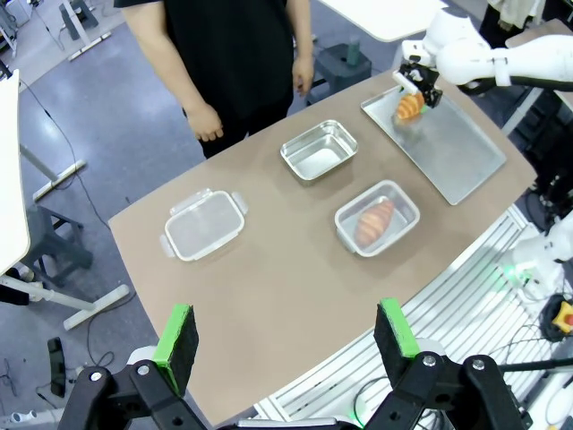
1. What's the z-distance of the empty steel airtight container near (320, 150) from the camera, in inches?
34.5 inches.
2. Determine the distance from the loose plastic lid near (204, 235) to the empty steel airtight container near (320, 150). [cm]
38.3 centimeters.
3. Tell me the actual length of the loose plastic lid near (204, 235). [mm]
226 millimeters.
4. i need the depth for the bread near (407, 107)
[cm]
88.7 centimeters.
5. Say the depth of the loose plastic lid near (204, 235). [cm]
78.0 centimeters.
